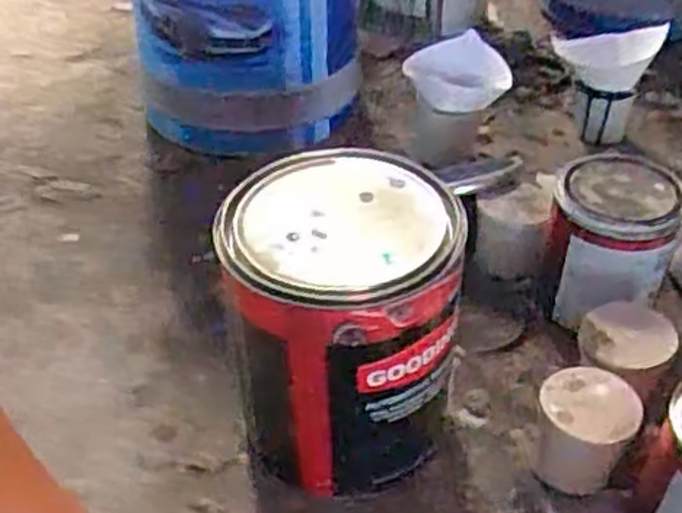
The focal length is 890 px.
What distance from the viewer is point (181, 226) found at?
90.6 centimetres

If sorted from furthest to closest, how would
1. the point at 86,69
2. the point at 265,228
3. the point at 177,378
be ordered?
the point at 86,69 → the point at 177,378 → the point at 265,228

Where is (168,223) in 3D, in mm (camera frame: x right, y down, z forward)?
(-177, -33, 915)

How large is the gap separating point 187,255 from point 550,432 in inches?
15.11

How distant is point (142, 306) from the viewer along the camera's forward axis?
2.687ft

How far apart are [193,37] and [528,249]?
42.1 cm

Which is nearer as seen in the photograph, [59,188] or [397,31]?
[59,188]

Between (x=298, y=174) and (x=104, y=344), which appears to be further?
(x=104, y=344)

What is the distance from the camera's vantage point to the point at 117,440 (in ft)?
2.280

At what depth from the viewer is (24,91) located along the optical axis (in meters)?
1.122

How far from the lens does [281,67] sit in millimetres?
959

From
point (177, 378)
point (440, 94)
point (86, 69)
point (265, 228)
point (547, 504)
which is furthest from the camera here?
point (86, 69)

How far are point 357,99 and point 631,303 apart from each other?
460 mm

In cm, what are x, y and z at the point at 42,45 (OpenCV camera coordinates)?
(-40.2, -28.3, 121.8)

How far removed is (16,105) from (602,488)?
0.819m

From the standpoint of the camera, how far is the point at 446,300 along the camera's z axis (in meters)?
0.576

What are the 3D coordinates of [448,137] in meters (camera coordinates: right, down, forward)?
(0.126, -0.138, 1.049)

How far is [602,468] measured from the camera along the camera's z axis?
659mm

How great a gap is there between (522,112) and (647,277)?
1.300ft

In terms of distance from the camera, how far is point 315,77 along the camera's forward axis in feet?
3.246

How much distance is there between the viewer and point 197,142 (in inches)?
39.90

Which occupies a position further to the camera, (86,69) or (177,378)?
(86,69)

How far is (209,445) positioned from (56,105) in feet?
1.912
